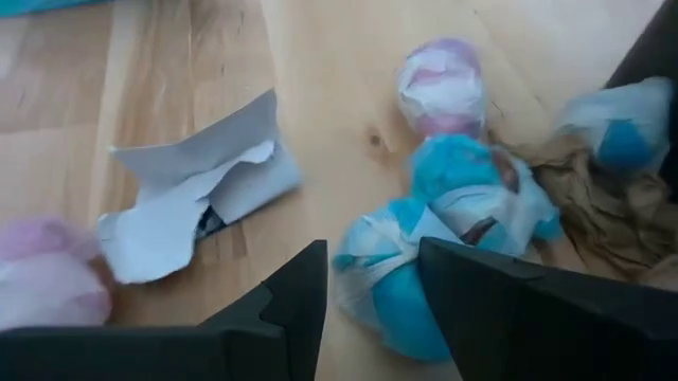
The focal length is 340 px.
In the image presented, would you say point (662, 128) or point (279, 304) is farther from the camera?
point (662, 128)

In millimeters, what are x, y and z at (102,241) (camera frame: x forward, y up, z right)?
(119, -17, -83)

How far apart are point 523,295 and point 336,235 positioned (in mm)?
85

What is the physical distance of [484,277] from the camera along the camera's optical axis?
70 millimetres

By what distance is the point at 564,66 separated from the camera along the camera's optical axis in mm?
196

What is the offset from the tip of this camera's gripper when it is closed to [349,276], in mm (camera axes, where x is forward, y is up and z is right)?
(8, -10, -8)

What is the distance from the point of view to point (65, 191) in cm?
14.0

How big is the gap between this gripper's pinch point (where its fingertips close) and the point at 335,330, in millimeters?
34

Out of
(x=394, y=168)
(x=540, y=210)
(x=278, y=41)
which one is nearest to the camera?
(x=540, y=210)

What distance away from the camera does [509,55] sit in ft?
0.65

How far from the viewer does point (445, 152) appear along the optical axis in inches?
5.27

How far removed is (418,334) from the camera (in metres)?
0.10

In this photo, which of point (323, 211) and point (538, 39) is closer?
point (323, 211)

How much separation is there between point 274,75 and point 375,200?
8.7 cm

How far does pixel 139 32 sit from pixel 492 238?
0.21 m

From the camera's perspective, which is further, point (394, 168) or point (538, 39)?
point (538, 39)

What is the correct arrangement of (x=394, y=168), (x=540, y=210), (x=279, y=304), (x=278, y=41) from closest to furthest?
1. (x=279, y=304)
2. (x=540, y=210)
3. (x=394, y=168)
4. (x=278, y=41)

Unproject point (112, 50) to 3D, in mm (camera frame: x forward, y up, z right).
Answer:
(181, 76, -121)

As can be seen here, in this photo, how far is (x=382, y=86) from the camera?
0.589 feet

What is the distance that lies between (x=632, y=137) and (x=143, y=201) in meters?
0.20

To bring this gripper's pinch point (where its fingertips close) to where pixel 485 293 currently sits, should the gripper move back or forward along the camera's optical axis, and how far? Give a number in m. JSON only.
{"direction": "back", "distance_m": 0.041}

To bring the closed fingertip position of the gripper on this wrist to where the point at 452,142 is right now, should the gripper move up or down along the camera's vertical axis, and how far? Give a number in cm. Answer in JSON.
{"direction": "up", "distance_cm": 3.8}

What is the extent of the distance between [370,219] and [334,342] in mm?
44

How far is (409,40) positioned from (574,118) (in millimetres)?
97

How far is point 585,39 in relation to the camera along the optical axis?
0.688 ft

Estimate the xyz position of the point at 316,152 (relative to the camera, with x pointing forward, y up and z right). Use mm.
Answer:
(157, 18, -11)

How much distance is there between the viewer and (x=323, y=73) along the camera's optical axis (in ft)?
0.59
